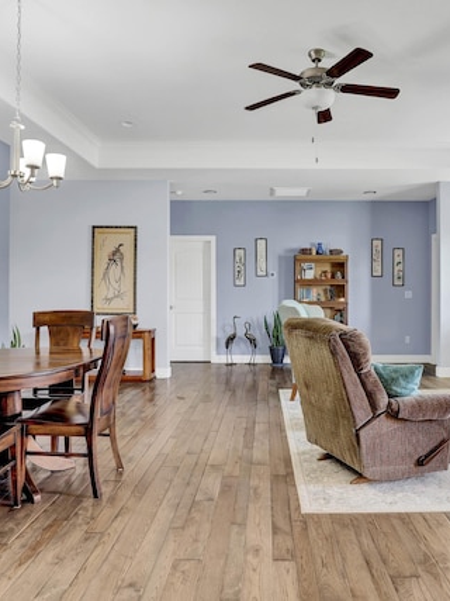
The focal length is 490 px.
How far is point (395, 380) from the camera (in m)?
2.84
